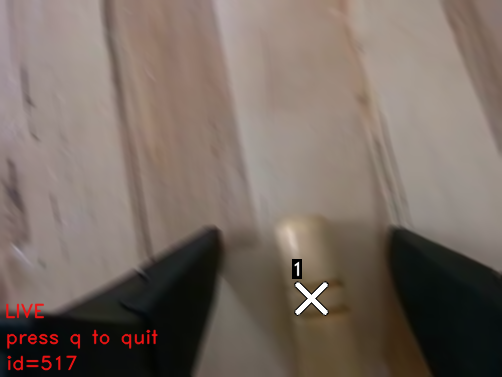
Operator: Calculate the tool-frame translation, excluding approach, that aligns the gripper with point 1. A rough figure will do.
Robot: Right 0 mm, down 4 mm
